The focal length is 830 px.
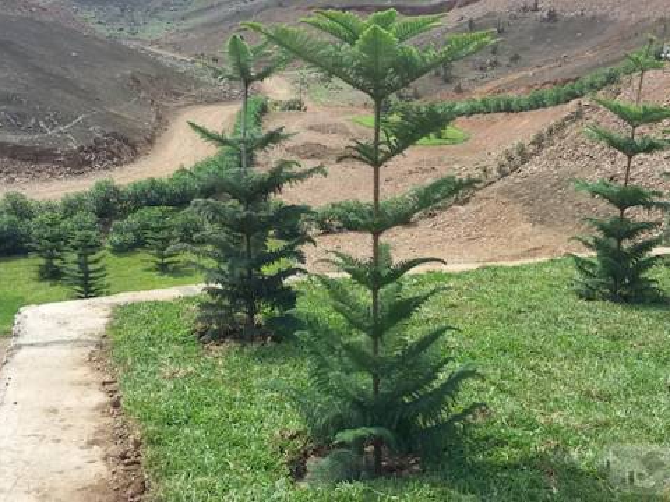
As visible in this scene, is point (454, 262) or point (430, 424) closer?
point (430, 424)

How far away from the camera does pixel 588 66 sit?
4507 centimetres

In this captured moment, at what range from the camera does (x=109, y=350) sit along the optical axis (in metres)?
12.1

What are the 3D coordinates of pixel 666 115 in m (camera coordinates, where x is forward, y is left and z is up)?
(13.25, -5.34, 2.19)

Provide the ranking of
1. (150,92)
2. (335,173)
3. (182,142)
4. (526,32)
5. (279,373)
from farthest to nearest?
1. (526,32)
2. (150,92)
3. (182,142)
4. (335,173)
5. (279,373)

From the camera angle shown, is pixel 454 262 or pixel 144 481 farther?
pixel 454 262

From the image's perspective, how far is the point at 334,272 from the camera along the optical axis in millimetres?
18864

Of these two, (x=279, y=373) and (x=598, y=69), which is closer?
(x=279, y=373)

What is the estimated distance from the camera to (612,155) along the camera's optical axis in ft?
86.2

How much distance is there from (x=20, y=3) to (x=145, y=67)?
14.0 m

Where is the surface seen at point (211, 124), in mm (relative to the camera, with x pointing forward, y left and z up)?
(49190, 7301, 7471)

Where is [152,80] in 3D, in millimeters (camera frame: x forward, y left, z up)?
(57894, 12655, 11885)

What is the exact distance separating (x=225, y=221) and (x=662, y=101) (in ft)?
69.7

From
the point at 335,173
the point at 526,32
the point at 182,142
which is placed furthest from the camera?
the point at 526,32

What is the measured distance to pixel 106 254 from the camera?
2533 cm

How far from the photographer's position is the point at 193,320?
13.3 m

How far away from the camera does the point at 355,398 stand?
24.3 ft

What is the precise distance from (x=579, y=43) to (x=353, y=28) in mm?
58440

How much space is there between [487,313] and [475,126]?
2919cm

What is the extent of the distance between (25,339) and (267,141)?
469cm

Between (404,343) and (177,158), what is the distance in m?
34.3

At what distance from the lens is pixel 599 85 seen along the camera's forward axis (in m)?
34.8

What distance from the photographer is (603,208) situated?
24.1 m
